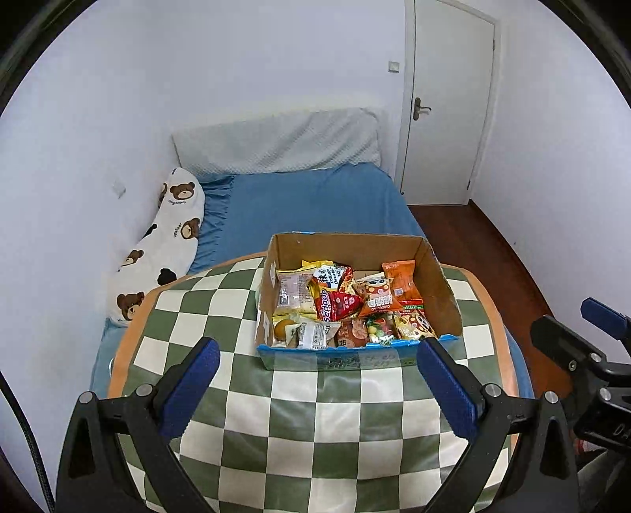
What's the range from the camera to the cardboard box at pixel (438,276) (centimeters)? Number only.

44.6

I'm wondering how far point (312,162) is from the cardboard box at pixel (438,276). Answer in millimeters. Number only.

1474

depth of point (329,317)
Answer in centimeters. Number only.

45.5

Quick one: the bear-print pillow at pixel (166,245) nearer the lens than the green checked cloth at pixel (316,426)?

no

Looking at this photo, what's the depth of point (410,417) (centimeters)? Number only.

35.4

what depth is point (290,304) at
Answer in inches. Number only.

18.1

